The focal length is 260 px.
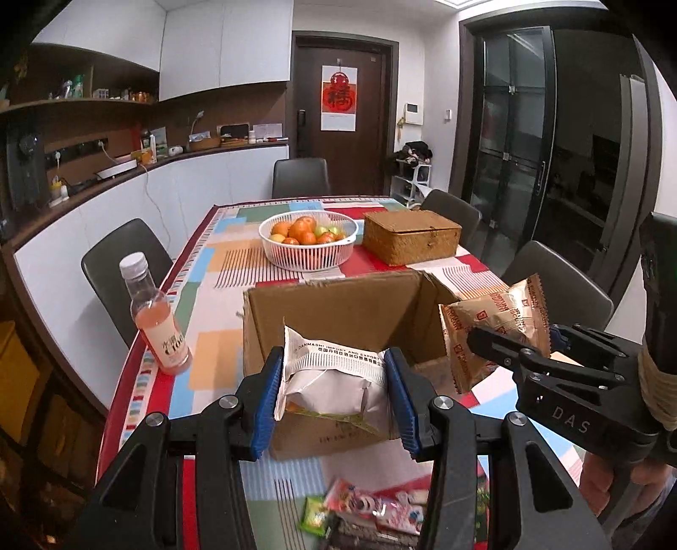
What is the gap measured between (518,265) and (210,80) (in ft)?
6.989

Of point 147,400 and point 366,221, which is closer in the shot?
point 147,400

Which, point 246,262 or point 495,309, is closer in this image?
point 495,309

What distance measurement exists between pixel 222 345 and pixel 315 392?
0.364 m

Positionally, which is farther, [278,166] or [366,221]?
[278,166]

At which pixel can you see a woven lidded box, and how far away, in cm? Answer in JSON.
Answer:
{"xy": [410, 236], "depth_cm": 61.2}

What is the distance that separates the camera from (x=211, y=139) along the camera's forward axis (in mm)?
1614

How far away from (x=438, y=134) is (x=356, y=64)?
41.11 inches

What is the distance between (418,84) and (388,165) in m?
0.918

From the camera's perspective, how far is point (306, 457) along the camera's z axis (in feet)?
0.856

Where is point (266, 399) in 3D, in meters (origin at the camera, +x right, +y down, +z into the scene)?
(-0.023, 0.038, 0.080)

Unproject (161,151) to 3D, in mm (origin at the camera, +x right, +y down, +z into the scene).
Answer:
(-1436, -1124, 1573)

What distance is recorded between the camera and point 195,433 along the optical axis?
61 mm

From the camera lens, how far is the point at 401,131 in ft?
6.804

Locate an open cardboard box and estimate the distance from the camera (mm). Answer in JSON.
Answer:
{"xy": [339, 308], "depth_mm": 327}

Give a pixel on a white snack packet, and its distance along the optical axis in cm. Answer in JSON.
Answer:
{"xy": [334, 381], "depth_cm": 10.2}

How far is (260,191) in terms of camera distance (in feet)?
6.125

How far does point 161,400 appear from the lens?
0.299 metres

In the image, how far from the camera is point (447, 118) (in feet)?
5.440

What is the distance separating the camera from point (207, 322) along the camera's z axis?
0.451 m
